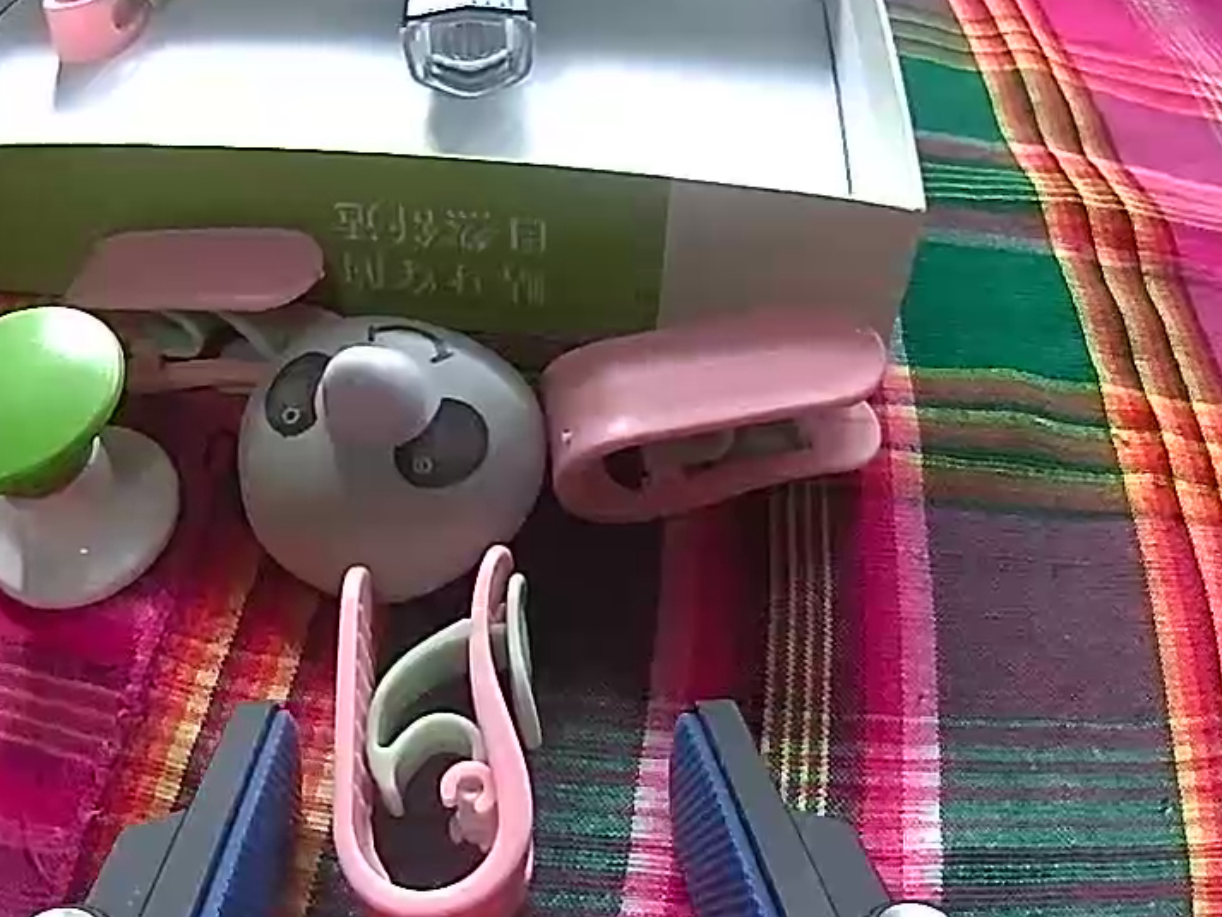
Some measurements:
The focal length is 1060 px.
Q: How wide do my fingers need to spread to hold the pink clip at (x=676, y=419)?
A: My estimate is 0.025 m.
Q: Depth of the pink clip at (x=676, y=419) from the viewer?
A: It's roughly 0.133 m from the lens.
Q: Check the length of the pink clip at (x=676, y=419).
A: Probably 0.045 m.
